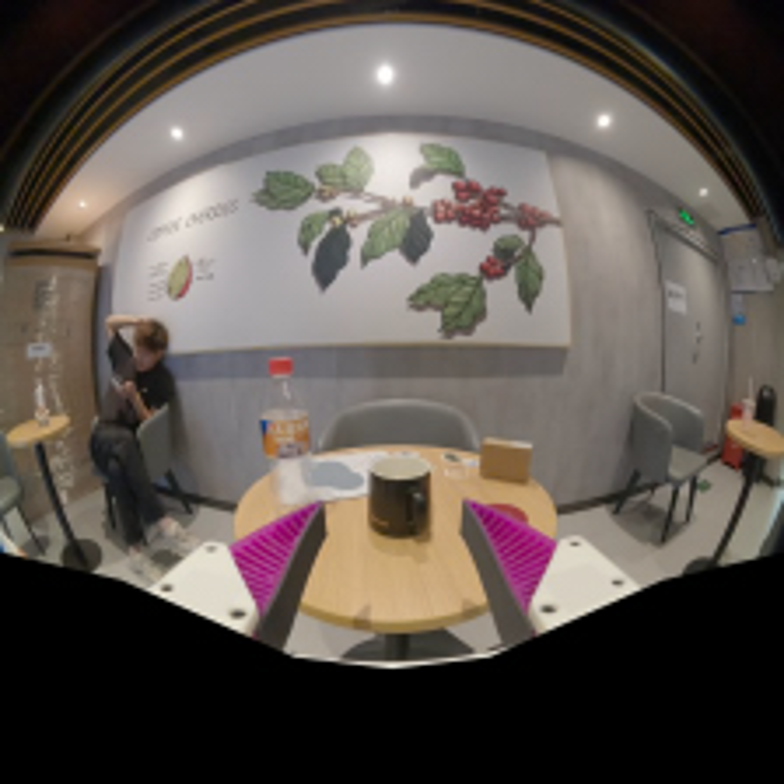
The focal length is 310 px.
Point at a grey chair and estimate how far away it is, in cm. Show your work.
Position in the image: (404, 425)
Endpoints: (330, 425), (474, 425)
Apparent span = 474 − 330 = 144 px
Physical span ≈ 58.9 cm
Depth = focal length × physical span ÷ apparent span = 310 × 58.9 ÷ 144 = 126.8 cm
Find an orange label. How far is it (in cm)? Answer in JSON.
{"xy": [285, 439], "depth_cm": 36.0}
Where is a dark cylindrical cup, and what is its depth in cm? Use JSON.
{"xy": [400, 495], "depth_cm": 38.9}
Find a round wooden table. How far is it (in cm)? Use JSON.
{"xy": [393, 582], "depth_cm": 30.1}
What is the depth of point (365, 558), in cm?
34.7
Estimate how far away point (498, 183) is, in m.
1.29
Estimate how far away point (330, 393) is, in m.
1.55
